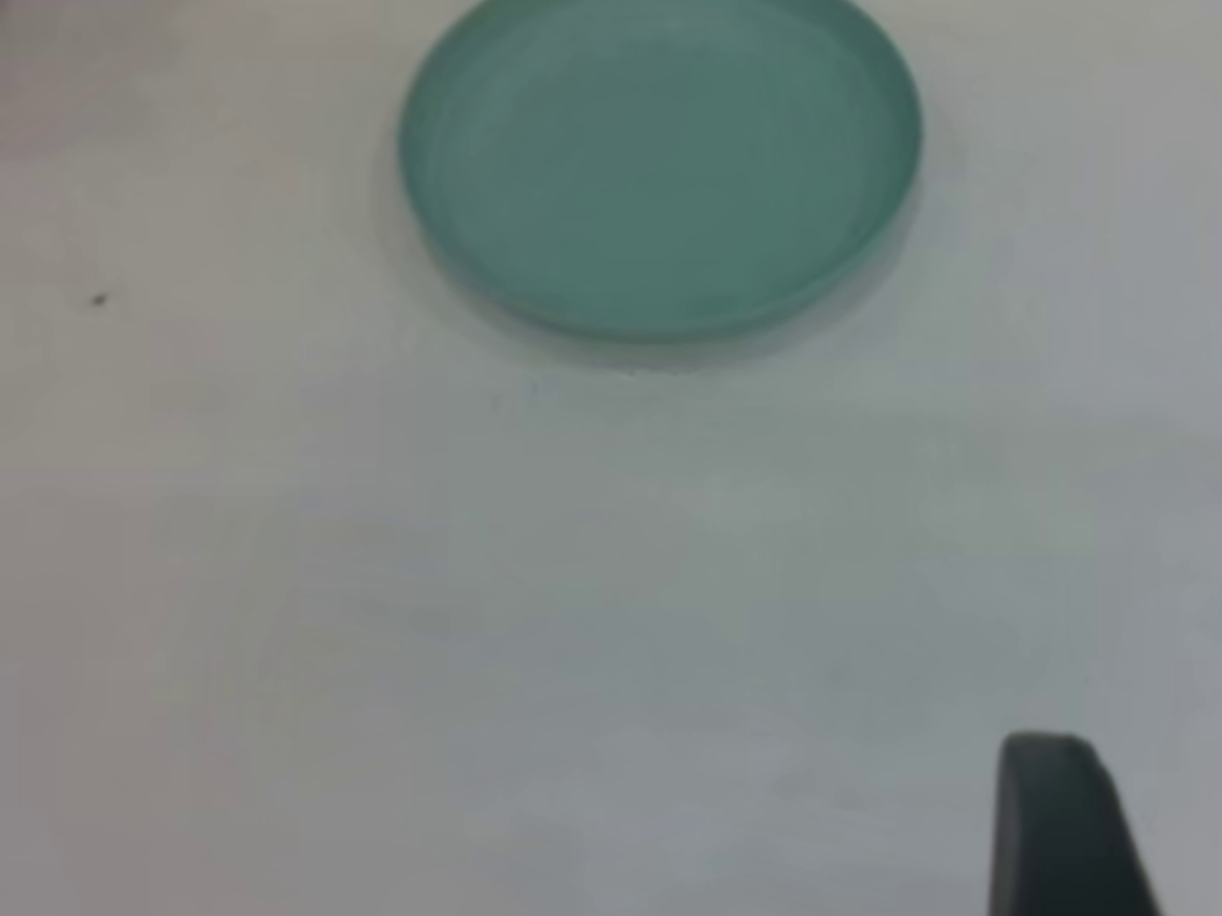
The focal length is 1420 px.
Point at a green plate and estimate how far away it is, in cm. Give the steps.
Pixel: (660, 141)
Opposite edges: (398, 146), (921, 146)
Span in pixels = 921 - 398 = 523 px
Real span: about 20.6 cm
Distance from the camera = focal length * real span / span in pixels = 1420 * 20.6 / 523 = 55.9 cm
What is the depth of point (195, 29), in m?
0.61
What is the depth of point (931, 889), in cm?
42.8
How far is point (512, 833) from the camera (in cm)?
43.7
